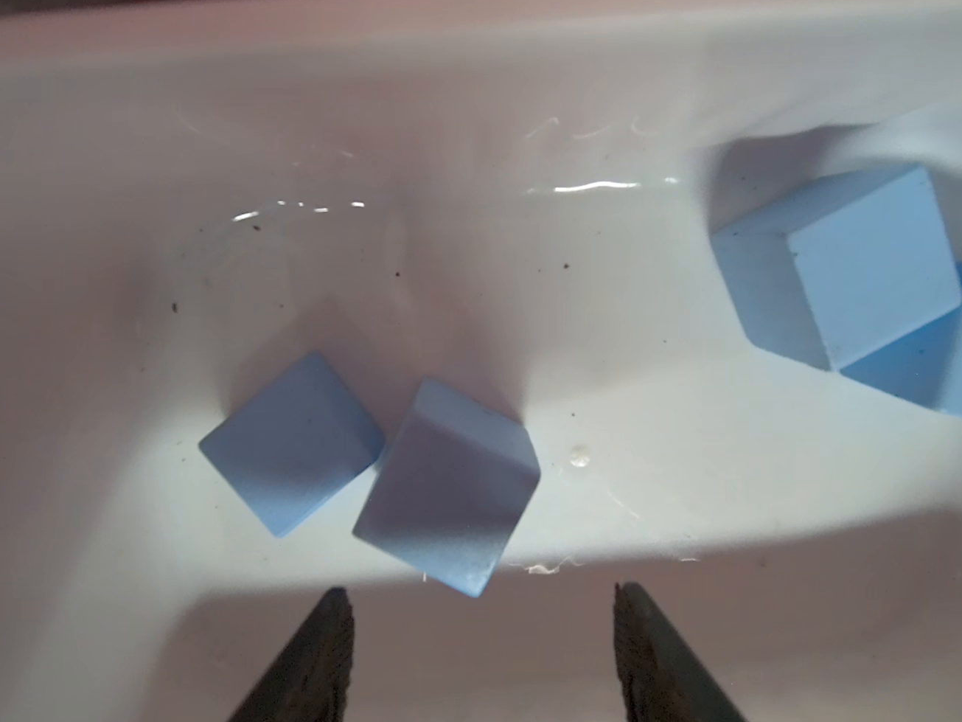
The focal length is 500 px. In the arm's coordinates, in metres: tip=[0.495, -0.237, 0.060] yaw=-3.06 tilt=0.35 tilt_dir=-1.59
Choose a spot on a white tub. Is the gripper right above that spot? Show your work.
White tub: pixel (924, 582)
Where the gripper would land: (482, 579)
Offset right in the picture ~ 0.126 m
Offset up in the picture ~ -0.022 m
Picture right, in the arm's axes = (cos(yaw), sin(yaw)) = (cos(-3.06), sin(-3.06)) = (-0.997, -0.082)
Picture up, in the arm's axes = (-sin(yaw), cos(yaw)) = (0.082, -0.997)
Move = offset right * picture right + offset up * picture up = 0.126 * (-0.997, -0.082) + (-0.022) * (0.082, -0.997) = (-0.127, 0.012) m
Goal = tip + move = (0.495, -0.237) + (-0.127, 0.012) = (0.368, -0.225) m
Length of the move = sqrt((-0.127)**2 + 0.012**2) = 0.128 m
Lined up (within 0.02 m)? 0.128 >= 0.02, so no
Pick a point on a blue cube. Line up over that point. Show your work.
Blue cube: pixel (836, 263)
Where the gripper would land: (482, 579)
Offset right in the picture ~ 0.068 m
Offset up in the picture ~ 0.062 m
Picture right, in the arm's axes = (cos(yaw), sin(yaw)) = (cos(-3.06), sin(-3.06)) = (-0.997, -0.082)
Picture up, in the arm's axes = (-sin(yaw), cos(yaw)) = (0.082, -0.997)
Move = offset right * picture right + offset up * picture up = 0.068 * (-0.997, -0.082) + 0.062 * (0.082, -0.997) = (-0.063, -0.067) m
Goal = tip + move = (0.495, -0.237) + (-0.063, -0.067) = (0.432, -0.304) m
Length of the move = sqrt((-0.063)**2 + (-0.067)**2) = 0.092 m
Lined up before the move (within 0.02 m)? 0.092 >= 0.02, so no
